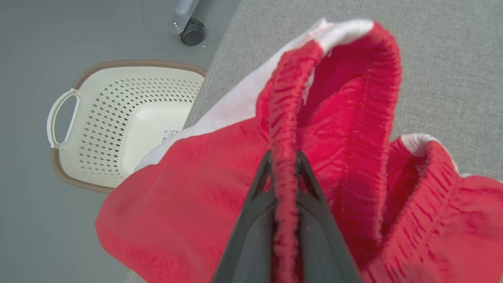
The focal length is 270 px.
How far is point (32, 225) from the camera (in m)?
0.624
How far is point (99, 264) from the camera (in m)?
0.577
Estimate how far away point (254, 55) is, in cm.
23.6
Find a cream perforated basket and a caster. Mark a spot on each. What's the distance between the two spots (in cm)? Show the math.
Cream perforated basket: pixel (121, 120), depth ≈ 60.1 cm
Caster: pixel (193, 32), depth ≈ 64.9 cm
Difference across the image ≈ 26.0 cm
Depth difference = 64.9 - 60.1 = 4.8 cm
Distance = √(difference across the image² + depth difference²) = √(26.0² + 4.8²) = 26.4 cm
